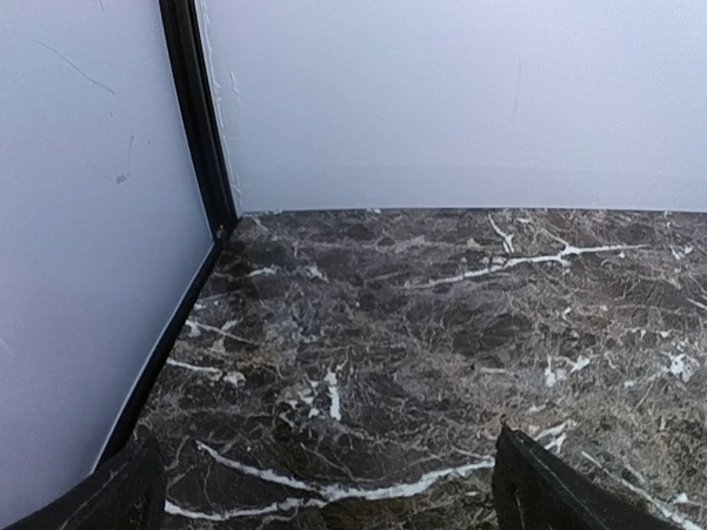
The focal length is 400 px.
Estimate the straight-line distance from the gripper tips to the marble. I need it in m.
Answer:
0.193 metres
